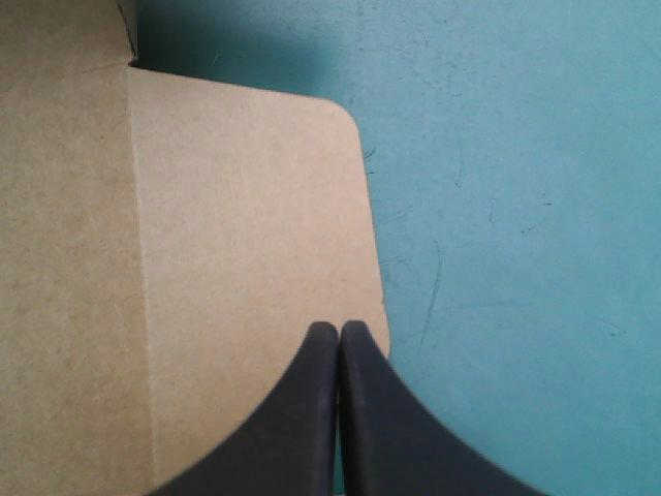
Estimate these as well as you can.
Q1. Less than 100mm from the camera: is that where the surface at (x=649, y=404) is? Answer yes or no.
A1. no

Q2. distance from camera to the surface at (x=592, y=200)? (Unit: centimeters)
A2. 24.7cm

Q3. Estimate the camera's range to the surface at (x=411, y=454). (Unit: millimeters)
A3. 68mm

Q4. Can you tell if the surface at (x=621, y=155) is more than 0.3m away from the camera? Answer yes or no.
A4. no

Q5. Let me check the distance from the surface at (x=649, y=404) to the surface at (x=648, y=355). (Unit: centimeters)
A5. 2.0cm

